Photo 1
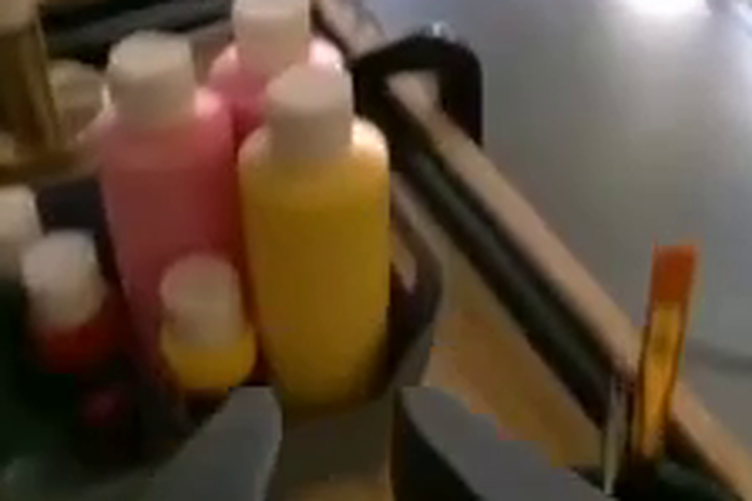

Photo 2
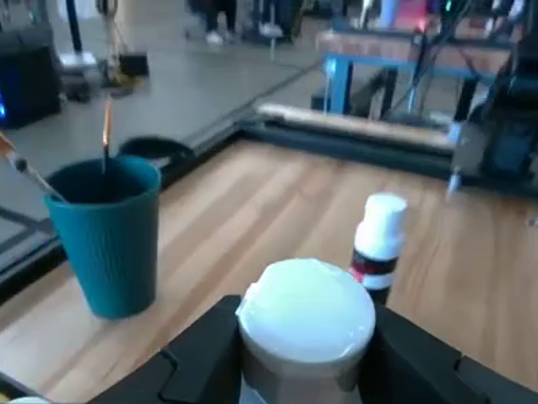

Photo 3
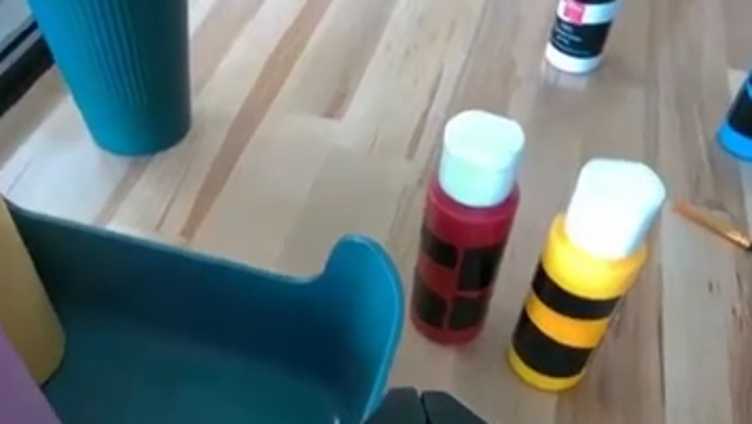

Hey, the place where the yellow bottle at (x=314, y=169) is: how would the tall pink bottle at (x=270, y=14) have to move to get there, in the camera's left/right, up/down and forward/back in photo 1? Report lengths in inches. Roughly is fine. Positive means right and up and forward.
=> (1, -2, -1)
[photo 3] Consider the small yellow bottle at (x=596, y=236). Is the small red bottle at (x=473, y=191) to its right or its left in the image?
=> left
